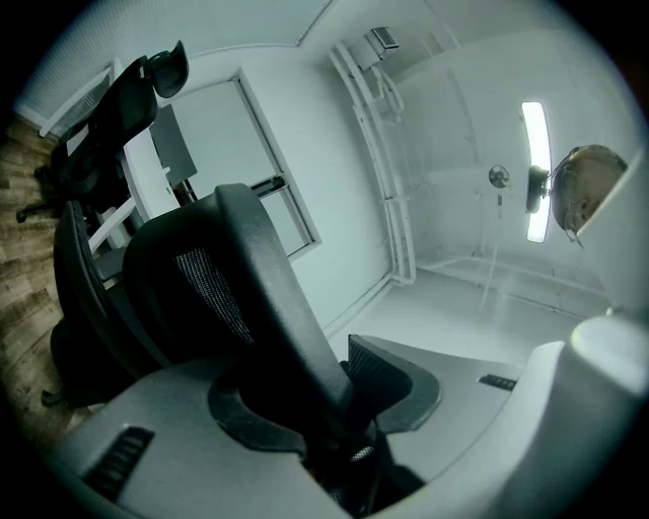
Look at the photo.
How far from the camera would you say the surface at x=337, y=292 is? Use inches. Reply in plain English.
The surface at x=337, y=292 has a depth from the camera of 74.6 in.
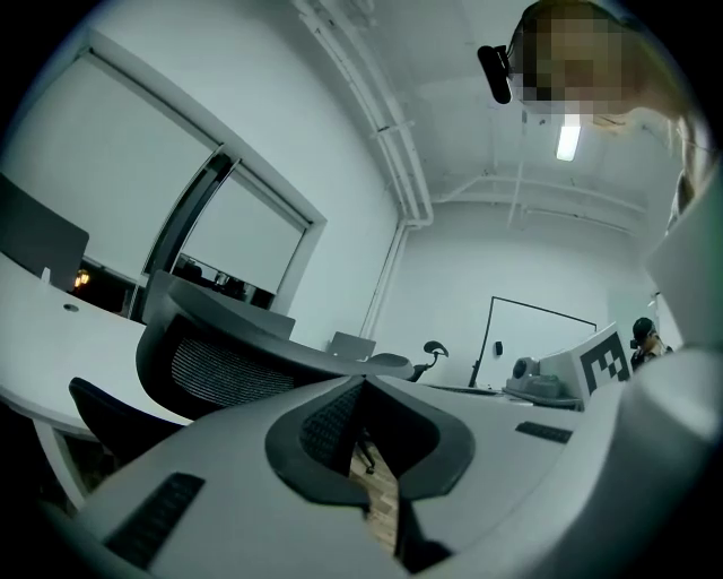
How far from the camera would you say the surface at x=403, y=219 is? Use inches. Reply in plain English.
The surface at x=403, y=219 has a depth from the camera of 85.2 in.
